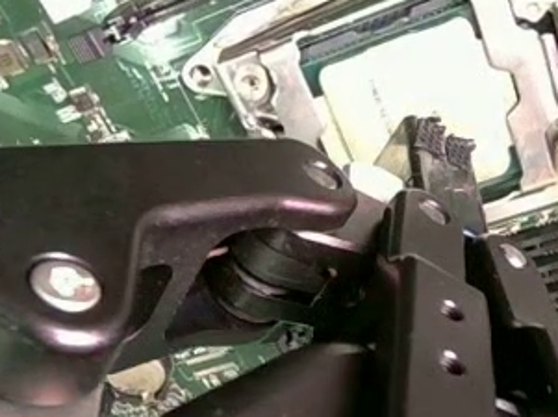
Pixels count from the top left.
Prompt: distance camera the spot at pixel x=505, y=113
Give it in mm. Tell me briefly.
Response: Along the camera's viewing axis, the spot at pixel x=505, y=113 is 182 mm out.

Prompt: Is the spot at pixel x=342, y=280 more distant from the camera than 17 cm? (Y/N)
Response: N.

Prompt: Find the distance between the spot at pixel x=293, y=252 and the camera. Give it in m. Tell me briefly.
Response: The range from the camera to the spot at pixel x=293, y=252 is 0.11 m.

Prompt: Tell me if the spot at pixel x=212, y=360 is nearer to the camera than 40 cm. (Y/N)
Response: Y.

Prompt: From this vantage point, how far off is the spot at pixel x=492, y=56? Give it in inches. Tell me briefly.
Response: The distance from the camera to the spot at pixel x=492, y=56 is 7 in.

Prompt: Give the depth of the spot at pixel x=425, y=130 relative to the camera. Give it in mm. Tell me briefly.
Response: In camera coordinates, the spot at pixel x=425, y=130 has a depth of 164 mm.

